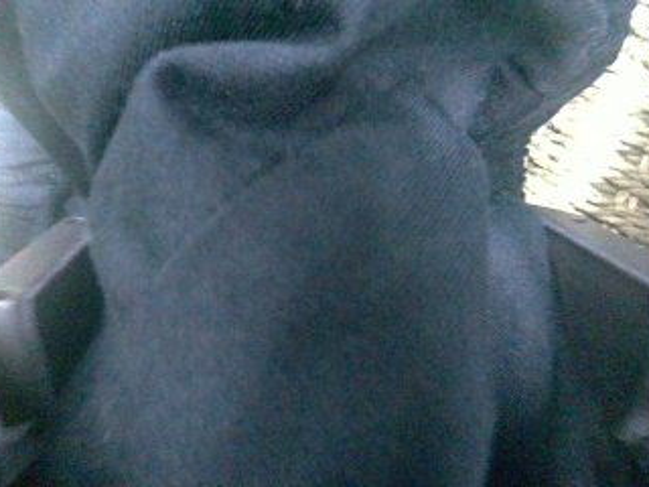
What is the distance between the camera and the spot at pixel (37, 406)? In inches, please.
2.5 in
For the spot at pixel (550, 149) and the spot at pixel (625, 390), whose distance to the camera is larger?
the spot at pixel (550, 149)
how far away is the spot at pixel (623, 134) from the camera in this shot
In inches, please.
4.8 in
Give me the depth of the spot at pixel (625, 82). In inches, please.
4.7 in
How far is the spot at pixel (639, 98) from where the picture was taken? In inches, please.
4.8 in
